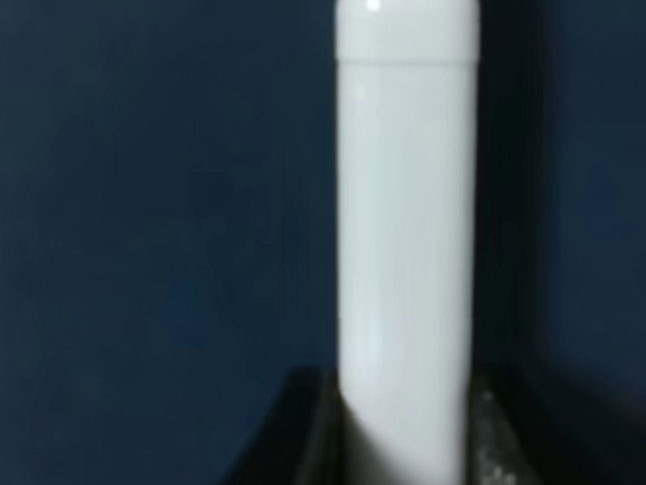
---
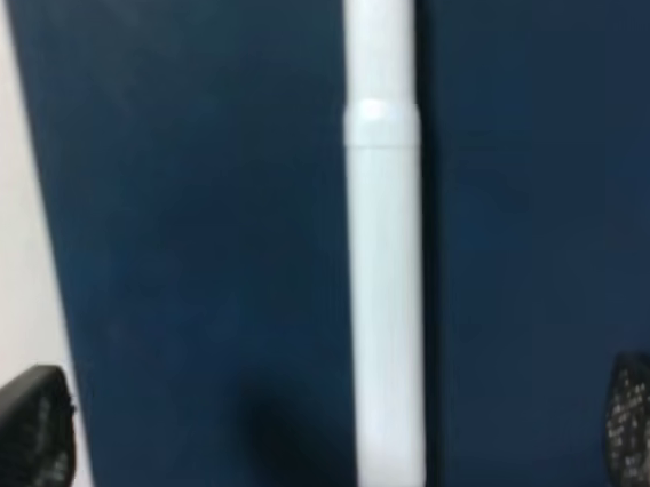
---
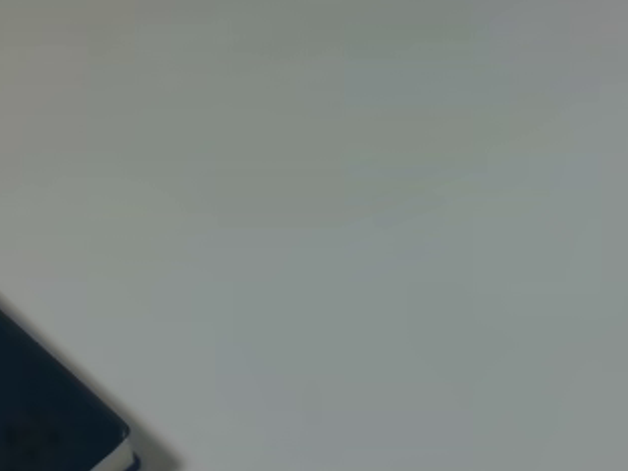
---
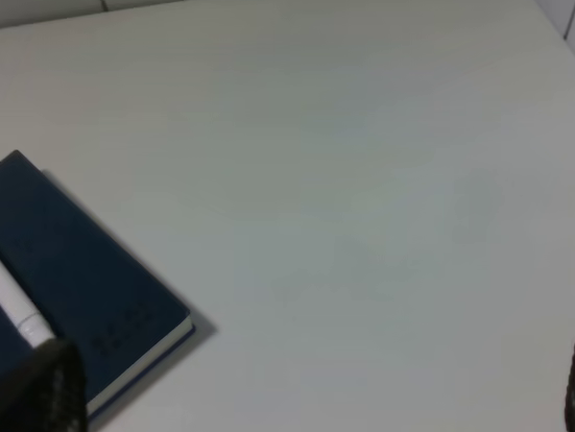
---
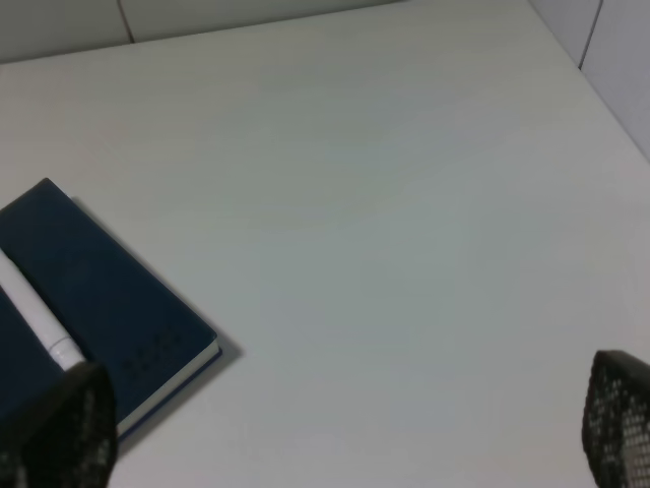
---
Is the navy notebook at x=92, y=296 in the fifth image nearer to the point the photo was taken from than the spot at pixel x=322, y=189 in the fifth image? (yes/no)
Yes.

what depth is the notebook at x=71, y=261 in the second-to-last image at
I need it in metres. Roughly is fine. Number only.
0.44

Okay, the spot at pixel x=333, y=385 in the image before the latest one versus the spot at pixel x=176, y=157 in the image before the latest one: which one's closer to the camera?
spot at pixel x=333, y=385 in the image before the latest one

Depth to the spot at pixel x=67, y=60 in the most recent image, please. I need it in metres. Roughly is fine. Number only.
0.65

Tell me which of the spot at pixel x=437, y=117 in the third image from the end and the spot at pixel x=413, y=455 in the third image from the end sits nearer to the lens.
spot at pixel x=413, y=455 in the third image from the end

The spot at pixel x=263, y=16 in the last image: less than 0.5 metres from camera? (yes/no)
No.

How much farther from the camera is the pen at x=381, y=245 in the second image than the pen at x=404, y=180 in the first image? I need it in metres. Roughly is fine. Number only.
0.05

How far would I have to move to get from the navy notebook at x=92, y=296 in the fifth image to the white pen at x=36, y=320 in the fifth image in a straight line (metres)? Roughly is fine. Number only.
0.04

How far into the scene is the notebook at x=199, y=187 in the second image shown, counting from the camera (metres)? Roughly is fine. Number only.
0.16

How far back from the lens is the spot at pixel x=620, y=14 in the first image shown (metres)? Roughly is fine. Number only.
0.12

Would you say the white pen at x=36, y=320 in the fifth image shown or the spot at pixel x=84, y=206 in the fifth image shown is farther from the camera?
spot at pixel x=84, y=206 in the fifth image shown

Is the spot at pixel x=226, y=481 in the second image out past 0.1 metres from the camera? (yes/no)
Yes.

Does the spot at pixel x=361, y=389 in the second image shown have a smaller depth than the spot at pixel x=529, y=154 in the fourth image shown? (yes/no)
Yes.

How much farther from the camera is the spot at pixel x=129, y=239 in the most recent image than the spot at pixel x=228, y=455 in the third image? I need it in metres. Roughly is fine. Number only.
0.07

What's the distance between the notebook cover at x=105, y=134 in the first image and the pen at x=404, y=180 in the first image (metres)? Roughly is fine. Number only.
0.05

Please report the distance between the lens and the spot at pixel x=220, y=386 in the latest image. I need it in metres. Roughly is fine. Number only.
0.40

